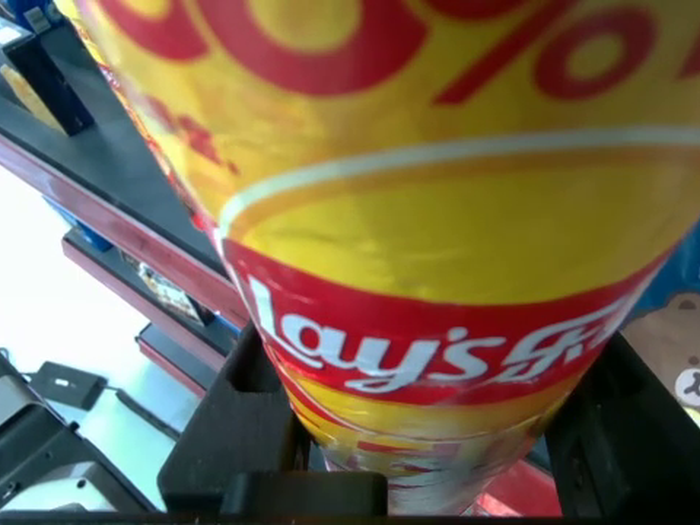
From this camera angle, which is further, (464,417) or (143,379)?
(143,379)

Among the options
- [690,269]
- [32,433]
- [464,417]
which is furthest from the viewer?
[32,433]

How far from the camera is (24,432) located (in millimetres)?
447

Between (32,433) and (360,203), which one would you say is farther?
(32,433)

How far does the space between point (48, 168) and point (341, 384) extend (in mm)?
558

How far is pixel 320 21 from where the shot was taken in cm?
3.4

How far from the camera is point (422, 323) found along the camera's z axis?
5.3 cm

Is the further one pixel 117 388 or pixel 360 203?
pixel 117 388

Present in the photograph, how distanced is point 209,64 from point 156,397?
152.5cm

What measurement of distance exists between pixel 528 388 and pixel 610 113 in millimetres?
42

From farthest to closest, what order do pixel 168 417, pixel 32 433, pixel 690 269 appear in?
1. pixel 168 417
2. pixel 32 433
3. pixel 690 269

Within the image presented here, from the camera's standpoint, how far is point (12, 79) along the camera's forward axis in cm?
50.3

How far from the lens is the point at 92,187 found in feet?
1.597

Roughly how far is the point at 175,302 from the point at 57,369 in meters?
0.902

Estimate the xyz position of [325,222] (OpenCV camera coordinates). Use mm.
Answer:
(-2, -4, 45)

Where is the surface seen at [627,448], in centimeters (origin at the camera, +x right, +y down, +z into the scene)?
(4.4, 3.0, 7.2)

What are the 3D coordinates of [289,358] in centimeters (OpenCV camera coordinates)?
(-0.8, 1.3, 6.7)

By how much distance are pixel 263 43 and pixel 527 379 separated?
2.06 inches

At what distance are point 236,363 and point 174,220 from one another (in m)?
0.396

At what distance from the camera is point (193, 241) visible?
1.441 ft

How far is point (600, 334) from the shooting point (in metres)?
0.060

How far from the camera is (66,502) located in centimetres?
41.0

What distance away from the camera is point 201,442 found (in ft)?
0.259
